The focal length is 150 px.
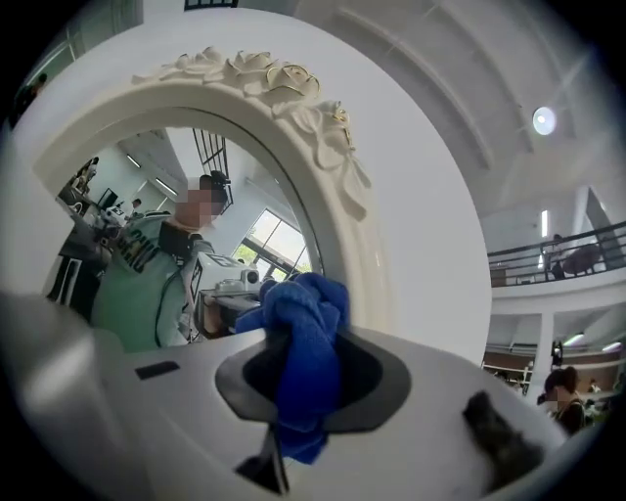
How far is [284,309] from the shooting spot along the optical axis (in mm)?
84

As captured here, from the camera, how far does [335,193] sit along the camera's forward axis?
9.4cm

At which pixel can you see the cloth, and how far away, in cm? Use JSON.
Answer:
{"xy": [305, 342], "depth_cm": 7.6}

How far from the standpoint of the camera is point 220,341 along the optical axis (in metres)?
0.06

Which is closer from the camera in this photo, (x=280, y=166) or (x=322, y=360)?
(x=322, y=360)

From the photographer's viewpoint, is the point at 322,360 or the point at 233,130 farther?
the point at 233,130

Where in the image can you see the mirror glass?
[147, 215]

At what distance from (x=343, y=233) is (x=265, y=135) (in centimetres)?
11.0

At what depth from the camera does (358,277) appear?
0.305 feet

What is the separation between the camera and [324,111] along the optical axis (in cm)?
8.9

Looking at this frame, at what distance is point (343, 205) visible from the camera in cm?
9.5

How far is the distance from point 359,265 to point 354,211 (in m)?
0.04

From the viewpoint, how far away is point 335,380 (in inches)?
2.80

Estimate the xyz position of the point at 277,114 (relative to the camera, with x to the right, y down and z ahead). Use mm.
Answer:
(-30, -106, 91)

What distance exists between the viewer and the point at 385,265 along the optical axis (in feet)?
0.35

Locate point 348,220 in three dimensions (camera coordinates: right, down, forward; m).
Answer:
(0.022, -0.019, 0.095)

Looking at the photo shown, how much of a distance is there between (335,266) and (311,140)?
0.303 ft

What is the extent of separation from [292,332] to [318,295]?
3.2cm
